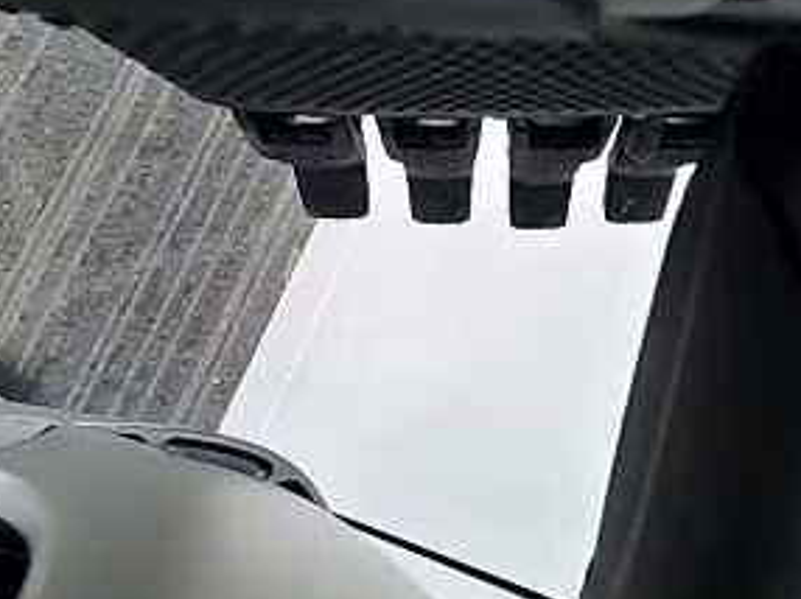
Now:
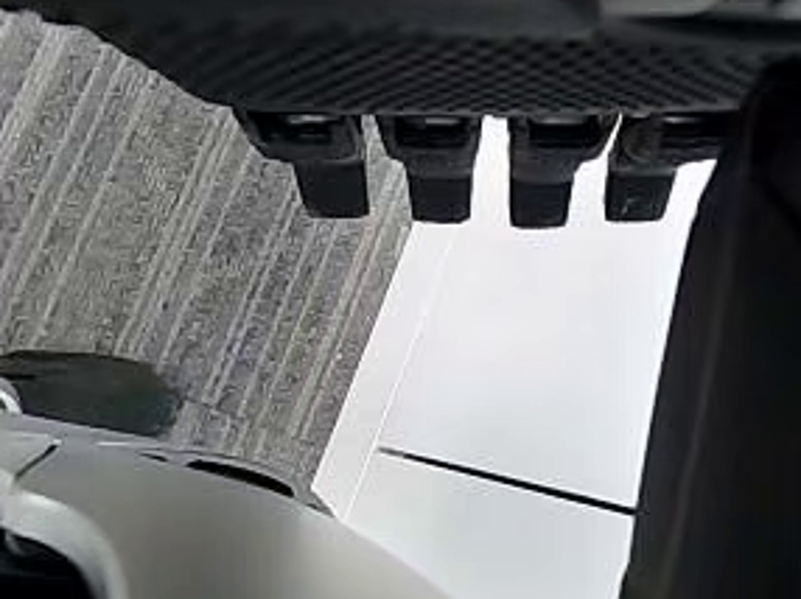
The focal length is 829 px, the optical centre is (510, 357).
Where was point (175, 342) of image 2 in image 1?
[31, 357]
